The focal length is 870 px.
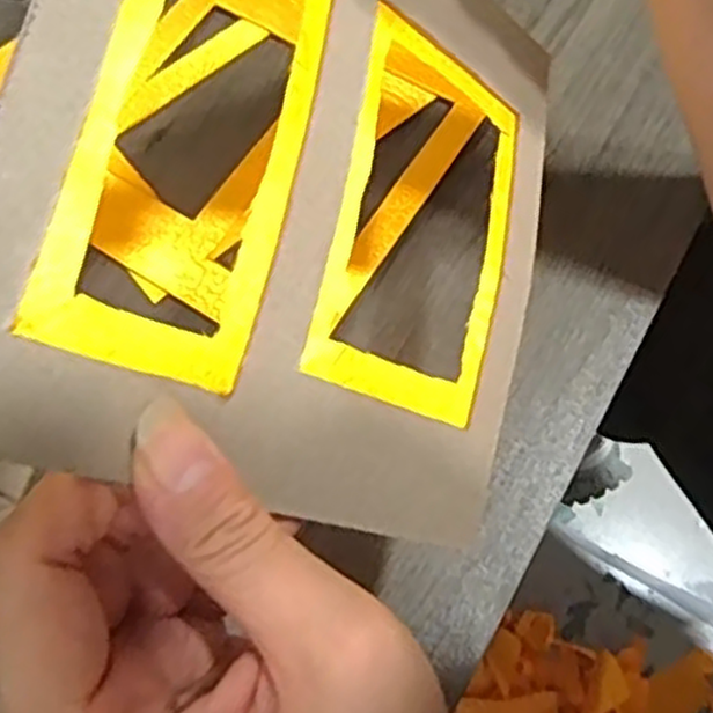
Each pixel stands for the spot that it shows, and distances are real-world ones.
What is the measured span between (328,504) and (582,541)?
2.866 feet

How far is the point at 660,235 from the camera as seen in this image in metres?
0.38

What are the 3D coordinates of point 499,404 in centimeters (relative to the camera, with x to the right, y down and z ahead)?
(4.4, 1.4, 26.6)

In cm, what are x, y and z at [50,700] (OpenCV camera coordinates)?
(-5.1, 5.7, 15.7)

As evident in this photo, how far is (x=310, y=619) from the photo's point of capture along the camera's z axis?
17.1 cm

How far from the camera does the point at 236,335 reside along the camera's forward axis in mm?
196

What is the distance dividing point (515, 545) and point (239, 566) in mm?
190

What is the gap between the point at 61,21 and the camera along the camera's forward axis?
0.532 feet

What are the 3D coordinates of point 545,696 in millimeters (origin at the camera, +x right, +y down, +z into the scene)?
(205, 358, 975)

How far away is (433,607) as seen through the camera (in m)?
0.33

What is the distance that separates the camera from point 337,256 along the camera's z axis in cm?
21.7

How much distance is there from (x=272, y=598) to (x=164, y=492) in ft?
0.10

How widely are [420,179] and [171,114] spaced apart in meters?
0.13

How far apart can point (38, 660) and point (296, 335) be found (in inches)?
3.35

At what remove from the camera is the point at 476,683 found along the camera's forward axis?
0.98 metres

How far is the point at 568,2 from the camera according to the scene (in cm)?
41.5

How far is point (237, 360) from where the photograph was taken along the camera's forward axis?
0.645 ft
